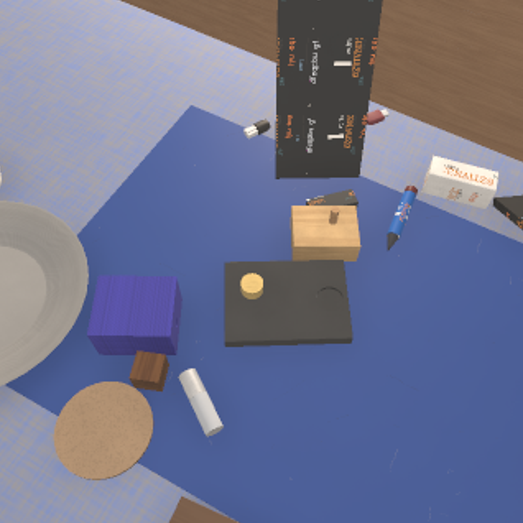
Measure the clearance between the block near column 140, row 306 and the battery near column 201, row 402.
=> 1.0 inches.
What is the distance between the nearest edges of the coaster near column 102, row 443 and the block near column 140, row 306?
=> 1.2 inches.
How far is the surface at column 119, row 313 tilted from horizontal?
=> 0°.
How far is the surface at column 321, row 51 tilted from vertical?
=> 17°.
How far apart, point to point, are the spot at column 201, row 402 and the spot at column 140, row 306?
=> 4.3 inches.
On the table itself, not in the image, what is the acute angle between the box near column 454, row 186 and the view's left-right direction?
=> 18°.
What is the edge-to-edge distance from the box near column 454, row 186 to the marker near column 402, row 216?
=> 0.4 inches.
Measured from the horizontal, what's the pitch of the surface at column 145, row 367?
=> 0°.
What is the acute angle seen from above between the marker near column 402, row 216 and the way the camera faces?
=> 24°.
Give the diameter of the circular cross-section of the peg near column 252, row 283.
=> 0.9 inches.
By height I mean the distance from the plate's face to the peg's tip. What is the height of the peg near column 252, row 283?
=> 0.6 inches.
